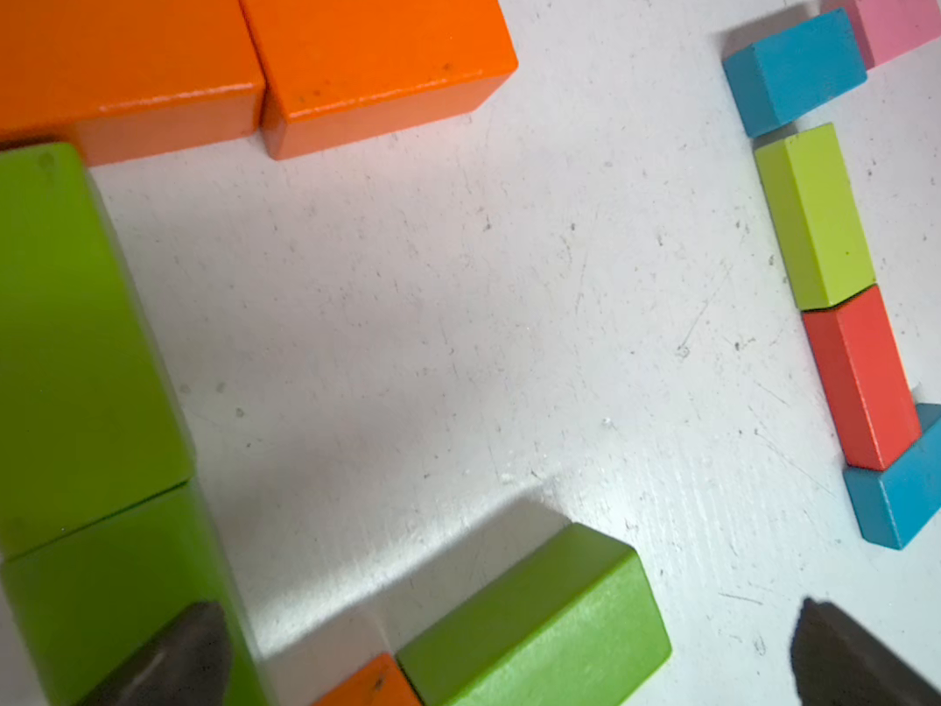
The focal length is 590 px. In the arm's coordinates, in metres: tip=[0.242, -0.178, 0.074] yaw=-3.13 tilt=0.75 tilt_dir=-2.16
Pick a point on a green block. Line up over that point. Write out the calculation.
Green block: at (528, 666)
Going straight down, the gripper lands at: (395, 548)
Offset right in the image ~ 0.023 m
Offset up in the image ~ -0.020 m
Image right, in the arm's axes = (cos(yaw), sin(yaw)) = (cos(-3.13), sin(-3.13)) = (-1.000, -0.012)
Image up, in the arm's axes = (-sin(yaw), cos(yaw)) = (0.012, -1.000)
Move = offset right * image right + offset up * image up = 0.023 * (-1.000, -0.012) + (-0.020) * (0.012, -1.000) = (-0.023, 0.020) m
New position = tip + move = (0.242, -0.178) + (-0.023, 0.020) = (0.219, -0.158) m
Distance to move = sqrt((-0.023)**2 + 0.020**2) = 0.030 m
Lined up before moving (within 0.02 m)? 0.030 >= 0.02, so no
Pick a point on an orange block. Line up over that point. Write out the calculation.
Orange block: at (89, 45)
Going straight down, the gripper lands at: (395, 548)
Offset right in the image ~ -0.066 m
Offset up in the image ~ 0.094 m
Image right, in the arm's axes = (cos(yaw), sin(yaw)) = (cos(-3.13), sin(-3.13)) = (-1.000, -0.012)
Image up, in the arm's axes = (-sin(yaw), cos(yaw)) = (0.012, -1.000)
Move = offset right * image right + offset up * image up = -0.066 * (-1.000, -0.012) + 0.094 * (0.012, -1.000) = (0.067, -0.093) m
New position = tip + move = (0.242, -0.178) + (0.067, -0.093) = (0.309, -0.271) m
Distance to move = sqrt(0.067**2 + (-0.093)**2) = 0.115 m
Lined up before moving (within 0.02 m)? 0.115 >= 0.02, so no
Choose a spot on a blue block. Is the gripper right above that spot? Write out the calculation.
Blue block: at (901, 494)
Going straight down, the gripper lands at: (395, 548)
Offset right in the image ~ 0.191 m
Offset up in the image ~ -0.001 m
Image right, in the arm's axes = (cos(yaw), sin(yaw)) = (cos(-3.13), sin(-3.13)) = (-1.000, -0.012)
Image up, in the arm's axes = (-sin(yaw), cos(yaw)) = (0.012, -1.000)
Move = offset right * image right + offset up * image up = 0.191 * (-1.000, -0.012) + (-0.001) * (0.012, -1.000) = (-0.191, -0.001) m
New position = tip + move = (0.242, -0.178) + (-0.191, -0.001) = (0.051, -0.179) m
Distance to move = sqrt((-0.191)**2 + (-0.001)**2) = 0.191 m
Lined up (within 0.02 m)? 0.191 >= 0.02, so no
